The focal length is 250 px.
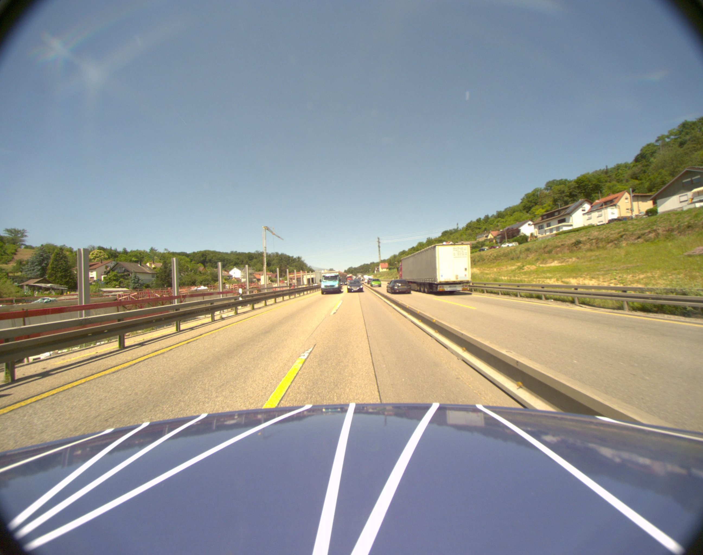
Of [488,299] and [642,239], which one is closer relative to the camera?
[488,299]

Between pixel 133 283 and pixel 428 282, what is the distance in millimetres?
96676

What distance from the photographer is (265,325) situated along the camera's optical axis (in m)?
9.29

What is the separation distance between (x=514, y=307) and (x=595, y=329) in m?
5.13

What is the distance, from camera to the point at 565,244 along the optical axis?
161ft

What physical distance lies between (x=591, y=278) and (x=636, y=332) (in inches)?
757

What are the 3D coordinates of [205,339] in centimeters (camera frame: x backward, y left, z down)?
(-744, 443, 179)

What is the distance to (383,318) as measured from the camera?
9988 mm

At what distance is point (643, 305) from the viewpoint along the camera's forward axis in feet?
27.7

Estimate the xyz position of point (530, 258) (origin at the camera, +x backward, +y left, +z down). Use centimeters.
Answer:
(-5419, -3901, -474)

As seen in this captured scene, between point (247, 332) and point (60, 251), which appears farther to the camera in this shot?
point (60, 251)

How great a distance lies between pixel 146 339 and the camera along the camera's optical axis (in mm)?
7814

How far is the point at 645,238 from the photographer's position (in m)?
34.9

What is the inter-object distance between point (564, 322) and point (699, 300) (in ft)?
11.0

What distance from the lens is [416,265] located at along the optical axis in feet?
81.7

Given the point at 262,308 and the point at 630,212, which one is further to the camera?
the point at 630,212

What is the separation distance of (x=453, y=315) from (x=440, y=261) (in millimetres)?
8427

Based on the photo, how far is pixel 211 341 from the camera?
23.7 ft

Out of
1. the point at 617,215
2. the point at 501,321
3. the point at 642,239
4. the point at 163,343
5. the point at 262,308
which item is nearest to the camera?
the point at 163,343

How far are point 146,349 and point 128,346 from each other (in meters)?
1.03

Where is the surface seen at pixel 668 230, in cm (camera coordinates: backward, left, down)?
(-3277, -4188, -659)

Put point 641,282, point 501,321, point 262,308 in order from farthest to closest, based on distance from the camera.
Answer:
1. point 641,282
2. point 262,308
3. point 501,321

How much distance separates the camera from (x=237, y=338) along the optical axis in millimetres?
7408
